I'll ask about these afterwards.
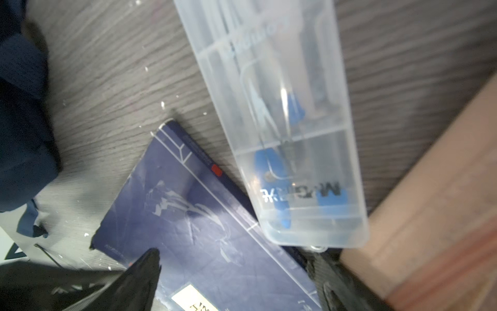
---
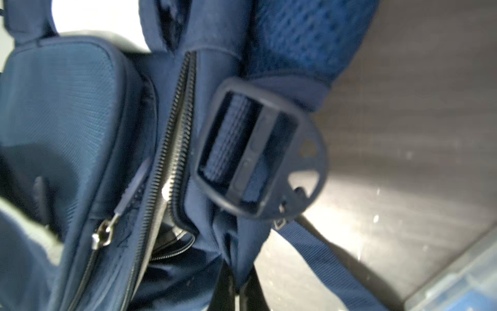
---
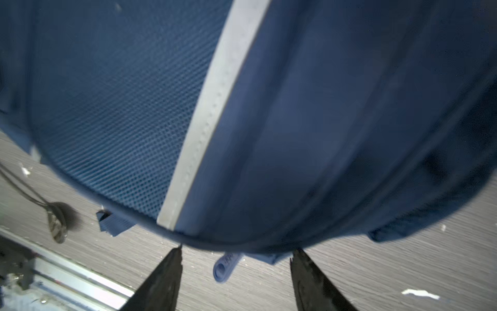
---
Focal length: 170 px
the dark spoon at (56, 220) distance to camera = 227 millimeters
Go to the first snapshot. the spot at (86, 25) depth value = 90 millimeters
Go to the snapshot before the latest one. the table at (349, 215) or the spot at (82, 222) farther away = the table at (349, 215)
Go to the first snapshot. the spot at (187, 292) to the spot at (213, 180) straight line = 100 millimeters
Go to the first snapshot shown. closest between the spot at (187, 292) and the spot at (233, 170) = the spot at (233, 170)
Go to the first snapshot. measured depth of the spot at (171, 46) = 77 millimeters
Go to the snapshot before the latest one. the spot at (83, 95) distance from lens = 94 millimeters
